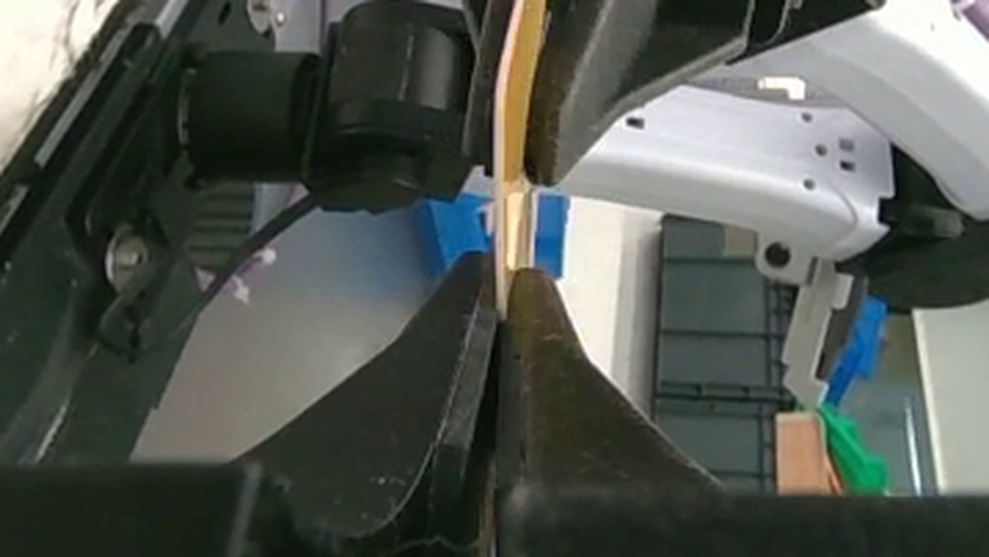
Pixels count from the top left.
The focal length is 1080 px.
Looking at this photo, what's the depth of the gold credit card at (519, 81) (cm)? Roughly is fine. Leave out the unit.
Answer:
14
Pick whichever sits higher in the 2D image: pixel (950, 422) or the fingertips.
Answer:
the fingertips
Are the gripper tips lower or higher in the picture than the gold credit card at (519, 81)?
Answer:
lower
